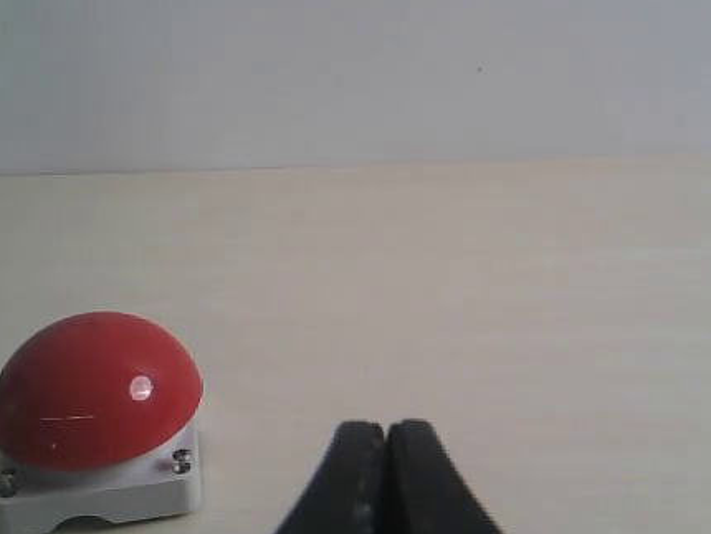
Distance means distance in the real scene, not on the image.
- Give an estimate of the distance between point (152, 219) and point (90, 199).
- 0.072 m
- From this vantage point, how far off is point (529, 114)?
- 0.713 m
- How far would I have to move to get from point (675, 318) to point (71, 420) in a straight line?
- 0.359 m
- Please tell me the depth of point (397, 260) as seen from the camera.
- 0.585 m
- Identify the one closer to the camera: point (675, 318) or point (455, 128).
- point (675, 318)
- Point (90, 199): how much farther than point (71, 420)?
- 0.350 m
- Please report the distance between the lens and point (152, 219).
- 0.657 m
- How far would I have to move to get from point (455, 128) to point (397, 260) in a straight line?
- 0.188 m
